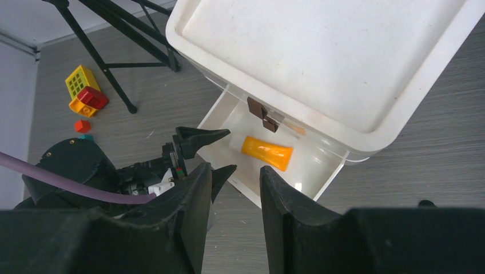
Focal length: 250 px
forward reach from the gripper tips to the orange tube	19.0 cm.
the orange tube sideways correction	Right by 6.6 cm.
